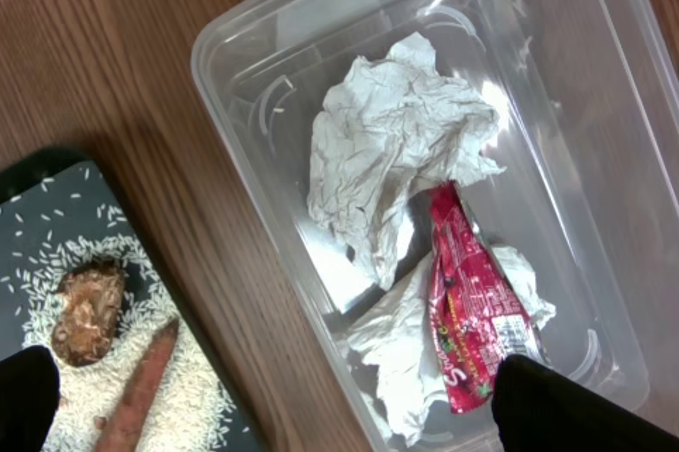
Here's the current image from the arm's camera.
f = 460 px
fingertips → the red wrapper at (481, 324): 22 centimeters.
end effector lateral offset to the brown stick at (121, 435): Left: 10 centimeters.
fingertips to the brown stick at (121, 435) along approach axis: 12 centimeters.
EE-frame vertical error the brown stick at (121, 435): Down: 18 centimeters.
